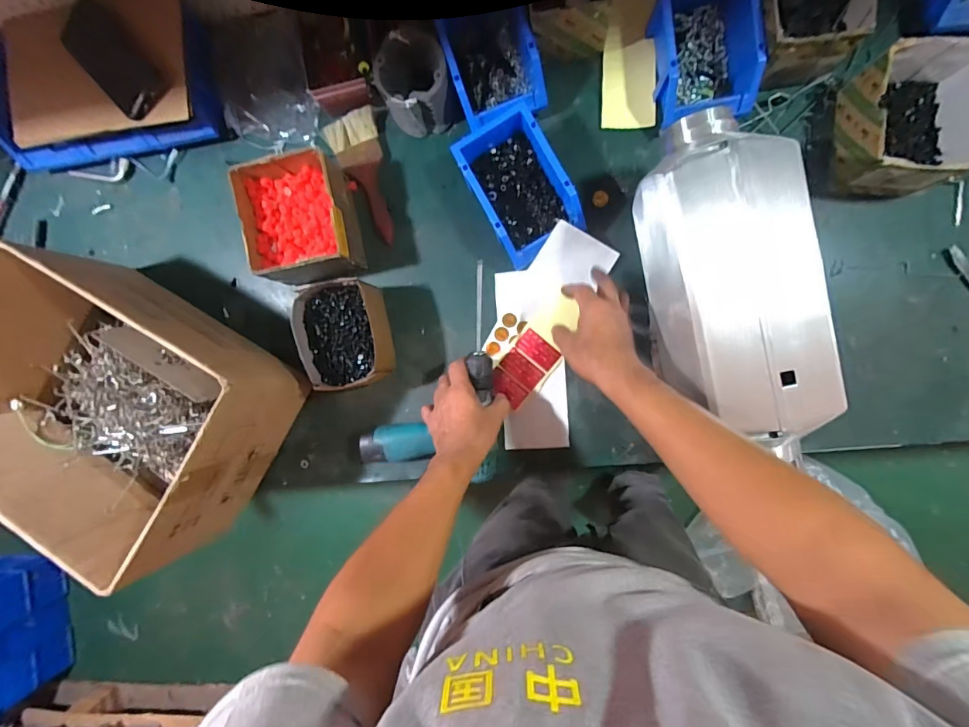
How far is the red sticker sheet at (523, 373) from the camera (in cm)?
65.1
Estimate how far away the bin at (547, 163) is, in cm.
61.2
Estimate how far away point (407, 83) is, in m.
0.58
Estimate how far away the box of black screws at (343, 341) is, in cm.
64.1
